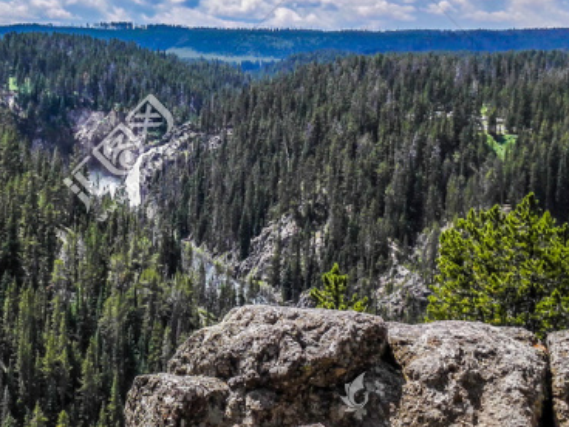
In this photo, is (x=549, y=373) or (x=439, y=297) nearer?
(x=549, y=373)

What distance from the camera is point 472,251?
29740 millimetres

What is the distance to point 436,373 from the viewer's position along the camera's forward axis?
12756mm

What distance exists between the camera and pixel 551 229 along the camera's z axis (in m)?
29.6

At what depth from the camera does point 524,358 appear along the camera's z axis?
13.1 meters

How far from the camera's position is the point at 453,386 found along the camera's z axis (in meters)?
12.7

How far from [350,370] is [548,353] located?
11.6 ft

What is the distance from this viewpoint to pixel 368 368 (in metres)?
13.1

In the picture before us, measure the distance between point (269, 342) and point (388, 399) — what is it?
2239mm

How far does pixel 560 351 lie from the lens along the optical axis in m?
13.4

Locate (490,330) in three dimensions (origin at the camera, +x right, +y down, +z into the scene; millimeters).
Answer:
(3762, 2190, 14351)

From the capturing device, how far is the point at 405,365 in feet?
43.7

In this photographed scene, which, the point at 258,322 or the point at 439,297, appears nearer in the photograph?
the point at 258,322

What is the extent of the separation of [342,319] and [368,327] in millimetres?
496

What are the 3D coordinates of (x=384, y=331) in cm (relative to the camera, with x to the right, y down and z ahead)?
(169, 217, 1339)

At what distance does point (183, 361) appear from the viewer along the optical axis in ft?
45.9

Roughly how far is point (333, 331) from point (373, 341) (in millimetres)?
758

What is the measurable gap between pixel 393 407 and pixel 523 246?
1769 cm

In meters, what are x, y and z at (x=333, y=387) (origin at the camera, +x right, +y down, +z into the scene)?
(0.74, 3.14, 12.92)

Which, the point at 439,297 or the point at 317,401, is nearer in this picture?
the point at 317,401

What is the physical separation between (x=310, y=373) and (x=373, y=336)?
1.38 metres
